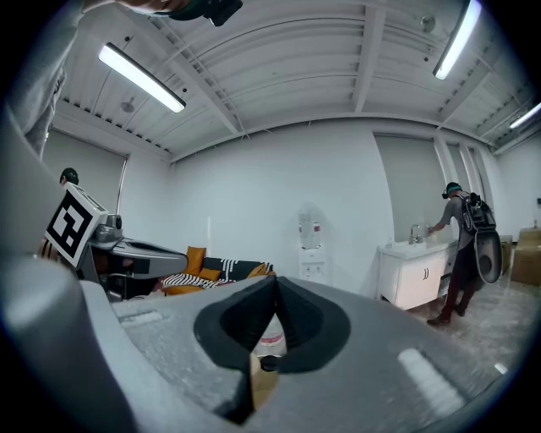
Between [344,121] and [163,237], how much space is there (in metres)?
4.373

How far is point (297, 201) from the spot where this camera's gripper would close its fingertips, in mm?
1701

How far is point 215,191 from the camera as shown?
2.188 m

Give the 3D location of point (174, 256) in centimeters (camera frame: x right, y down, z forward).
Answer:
(-13.8, 6.3, 14.8)

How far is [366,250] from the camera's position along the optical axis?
1425 millimetres

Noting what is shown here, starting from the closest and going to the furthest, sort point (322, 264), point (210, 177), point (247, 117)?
point (322, 264) < point (247, 117) < point (210, 177)

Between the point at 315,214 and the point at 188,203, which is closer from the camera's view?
the point at 315,214

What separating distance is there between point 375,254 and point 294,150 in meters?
1.879

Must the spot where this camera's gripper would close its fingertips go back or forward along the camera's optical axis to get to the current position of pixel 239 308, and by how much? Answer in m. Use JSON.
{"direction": "back", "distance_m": 0.043}

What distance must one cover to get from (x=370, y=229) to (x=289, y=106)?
2.157m

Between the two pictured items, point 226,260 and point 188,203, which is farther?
point 188,203

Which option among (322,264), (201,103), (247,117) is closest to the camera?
(322,264)

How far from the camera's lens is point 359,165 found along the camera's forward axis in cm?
158.1

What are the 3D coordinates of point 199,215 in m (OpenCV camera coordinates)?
(-1.405, 0.071, 2.238)

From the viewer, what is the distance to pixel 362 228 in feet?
4.851

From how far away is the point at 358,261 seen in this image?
143.3cm

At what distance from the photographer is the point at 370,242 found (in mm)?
1423

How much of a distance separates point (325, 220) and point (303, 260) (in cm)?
62.4

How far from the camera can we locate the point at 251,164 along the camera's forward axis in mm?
2050

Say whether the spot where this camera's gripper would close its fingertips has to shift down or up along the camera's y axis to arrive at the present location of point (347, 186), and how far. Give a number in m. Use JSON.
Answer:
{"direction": "up", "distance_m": 0.395}

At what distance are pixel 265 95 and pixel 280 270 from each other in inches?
99.07

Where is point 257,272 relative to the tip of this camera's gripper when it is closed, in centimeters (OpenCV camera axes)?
(-16.1, 60.1, 118.0)

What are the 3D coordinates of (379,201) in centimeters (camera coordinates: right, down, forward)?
(143.9, -13.2, 145.4)

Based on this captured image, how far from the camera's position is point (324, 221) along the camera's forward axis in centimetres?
162.7

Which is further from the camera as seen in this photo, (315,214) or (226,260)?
(226,260)

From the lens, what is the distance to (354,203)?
60.91 inches

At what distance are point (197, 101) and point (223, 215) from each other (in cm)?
186.5
